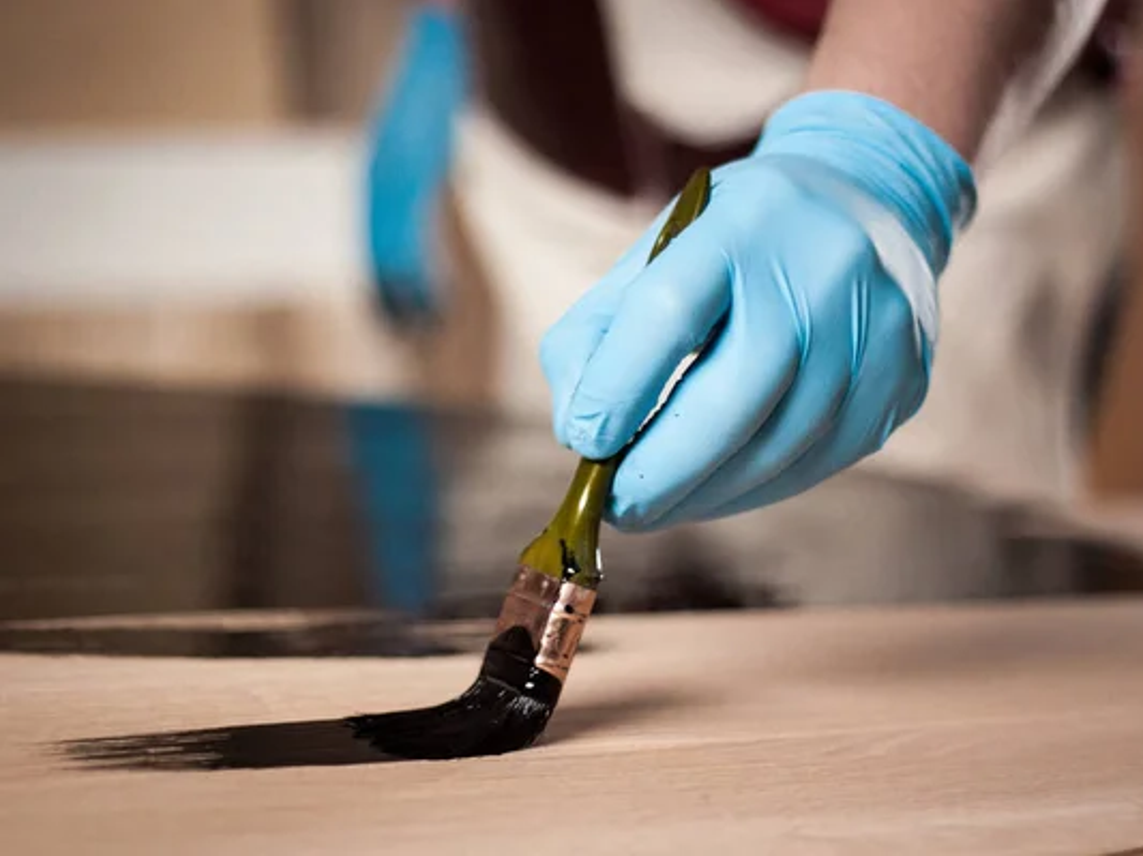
Operator: Let me check the distance from the paint brush near <530, 608> to the green brush handle near <597, 477>. Report lengths in millimetres.
Robot: 44 mm.
Operator: How wide is the metal ferrule of brush near <547, 616>, for grasping purposes in millimetres?
Robot: 30 mm.
Operator: Give an estimate of the overall length of the green brush handle near <597, 477>. Report lengths in millimetres.
Robot: 118 mm.
Operator: Jaw opening for the blue latex glove near <785, 310> in millimetres?
Robot: 94 mm.
Operator: Checking: how far is the paint brush near <530, 608> from my camera right now in millimetres?
Robot: 552 mm.
